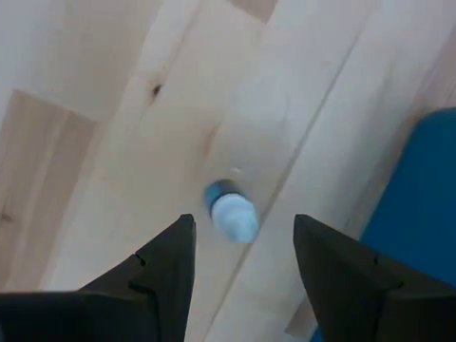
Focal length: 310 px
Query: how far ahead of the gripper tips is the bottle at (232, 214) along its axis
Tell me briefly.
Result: The axial distance from the jaws to the bottle at (232, 214) is 19 millimetres.
